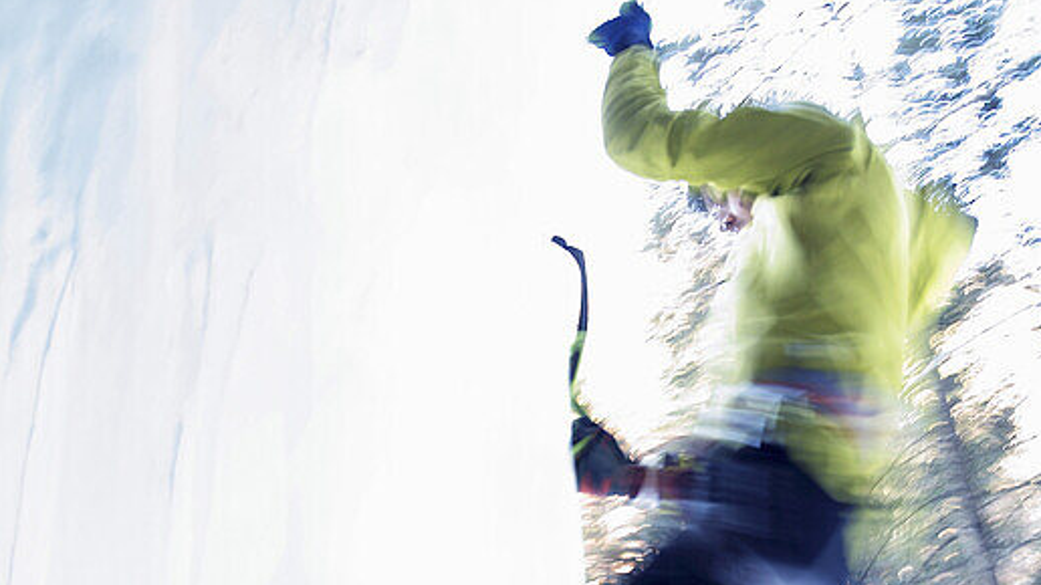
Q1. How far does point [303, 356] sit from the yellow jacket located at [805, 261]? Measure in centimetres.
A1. 63.2 centimetres

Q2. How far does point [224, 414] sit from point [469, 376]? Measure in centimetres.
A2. 30.8 centimetres

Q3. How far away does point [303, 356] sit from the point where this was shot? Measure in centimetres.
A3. 161.8 centimetres

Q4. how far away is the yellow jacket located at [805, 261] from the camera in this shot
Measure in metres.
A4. 1.510 metres

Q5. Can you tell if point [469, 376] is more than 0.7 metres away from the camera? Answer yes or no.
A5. yes

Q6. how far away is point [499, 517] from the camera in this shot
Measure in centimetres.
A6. 164.2 centimetres

